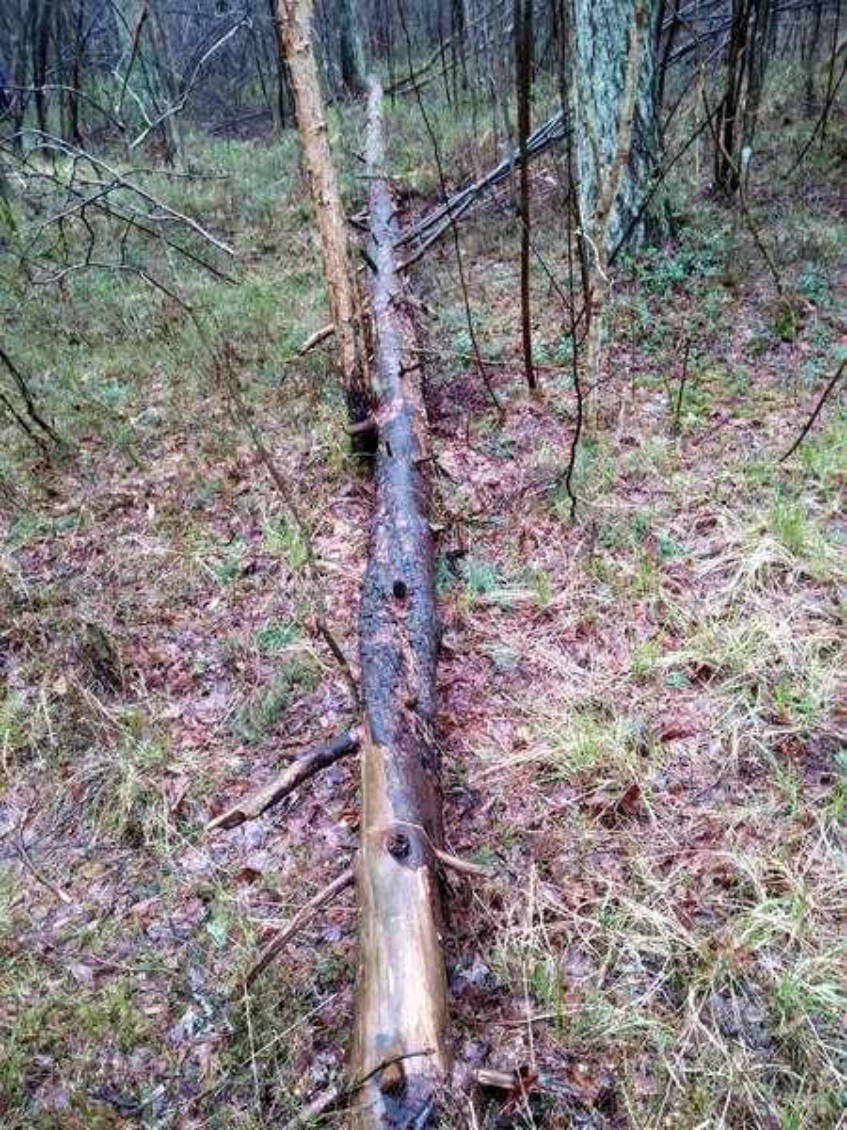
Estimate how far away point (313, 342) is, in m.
4.912
